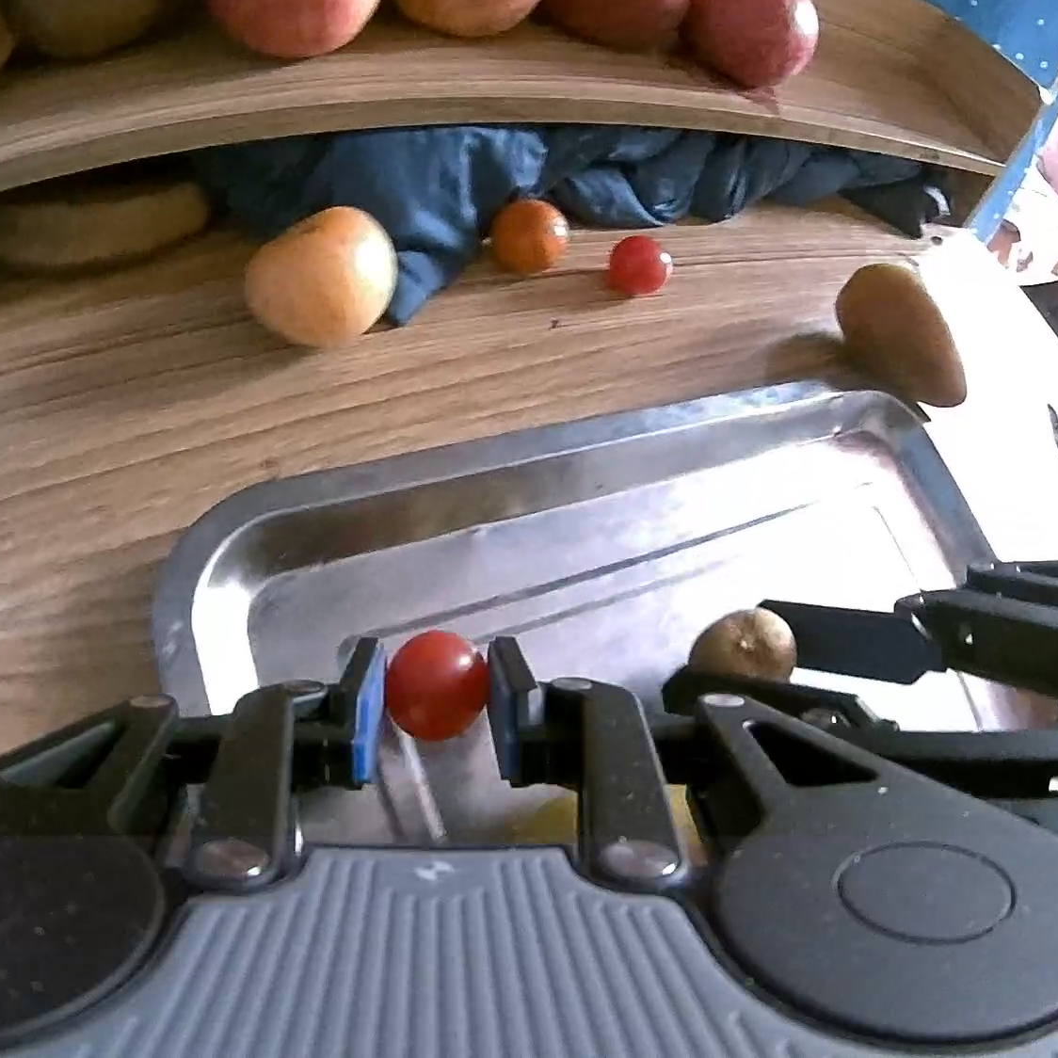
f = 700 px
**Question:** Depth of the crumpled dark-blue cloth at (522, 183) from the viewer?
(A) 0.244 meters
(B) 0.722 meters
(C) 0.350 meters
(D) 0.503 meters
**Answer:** (A)

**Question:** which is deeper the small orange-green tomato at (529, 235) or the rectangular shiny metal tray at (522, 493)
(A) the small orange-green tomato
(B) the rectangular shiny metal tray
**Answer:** (A)

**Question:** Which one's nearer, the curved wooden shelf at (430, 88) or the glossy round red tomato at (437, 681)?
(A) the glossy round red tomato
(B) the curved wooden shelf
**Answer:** (A)

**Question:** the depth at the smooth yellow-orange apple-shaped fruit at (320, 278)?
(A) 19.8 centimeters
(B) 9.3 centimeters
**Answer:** (A)

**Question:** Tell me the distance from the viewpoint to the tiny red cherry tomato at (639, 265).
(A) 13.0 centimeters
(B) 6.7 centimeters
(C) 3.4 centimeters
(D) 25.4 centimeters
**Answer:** (D)

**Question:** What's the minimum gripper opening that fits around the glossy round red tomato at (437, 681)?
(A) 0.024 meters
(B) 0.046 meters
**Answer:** (A)

